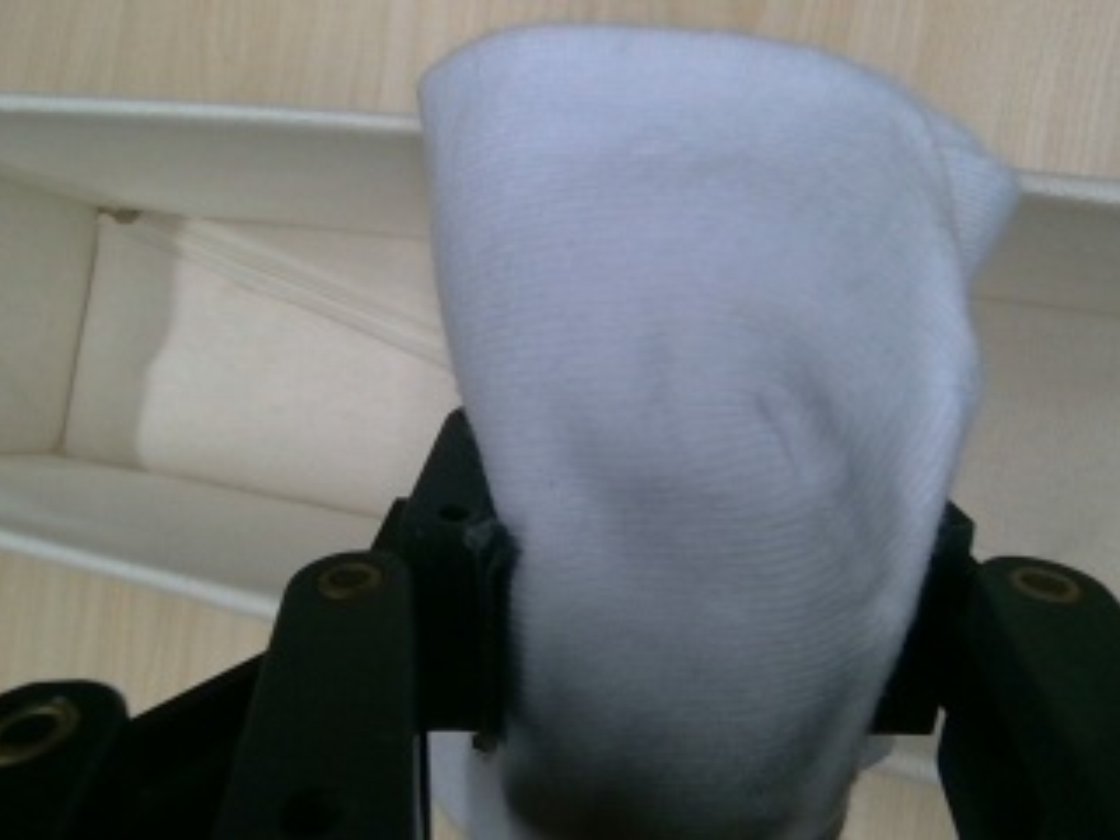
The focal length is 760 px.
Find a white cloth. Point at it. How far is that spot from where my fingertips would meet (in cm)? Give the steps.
Where the fingertips would meet: pixel (653, 463), depth ≈ 11.2 cm
White cloth: pixel (722, 218), depth ≈ 7.7 cm
Forward = object depth − fingertip depth = 7.7 − 11.2 = -3.5 cm
Right of the fingertips ≈ 0.4 cm
Down from the fingertips ≈ -2.7 cm
Straight-line distance = √(forward² + right² + down²) = √((-3.5)² + 0.4² + (-2.7)²) = 4.4 cm
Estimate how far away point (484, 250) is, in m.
0.080
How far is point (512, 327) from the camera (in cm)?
7.9
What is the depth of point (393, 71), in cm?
26.3
